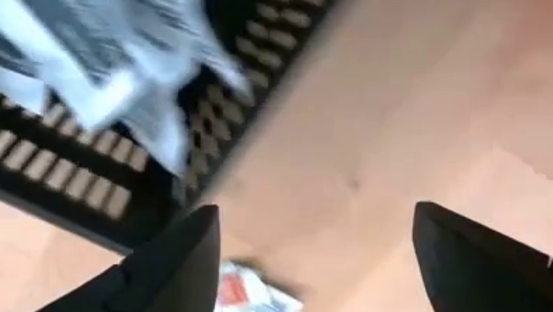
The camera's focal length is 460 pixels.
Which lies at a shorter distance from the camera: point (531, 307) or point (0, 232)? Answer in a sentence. Between point (531, 307) and point (0, 232), the one more in the foreground is point (531, 307).
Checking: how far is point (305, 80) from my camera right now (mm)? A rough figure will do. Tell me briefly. The camera depth at point (305, 80) is 175mm.
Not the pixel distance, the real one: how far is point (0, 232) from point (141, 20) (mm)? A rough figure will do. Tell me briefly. As the crow flies, point (0, 232) to point (141, 20) is 139mm.
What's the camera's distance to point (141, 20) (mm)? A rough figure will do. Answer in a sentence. Seen from the camera, point (141, 20) lies at a depth of 125mm.
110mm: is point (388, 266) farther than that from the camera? Yes
